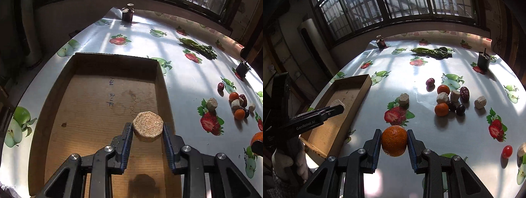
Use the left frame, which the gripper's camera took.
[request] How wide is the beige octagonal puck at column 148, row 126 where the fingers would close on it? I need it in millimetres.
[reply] 30 millimetres.
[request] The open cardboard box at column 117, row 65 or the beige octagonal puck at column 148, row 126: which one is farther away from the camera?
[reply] The open cardboard box.
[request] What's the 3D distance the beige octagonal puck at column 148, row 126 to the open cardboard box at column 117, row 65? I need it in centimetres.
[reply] 18.3 centimetres.
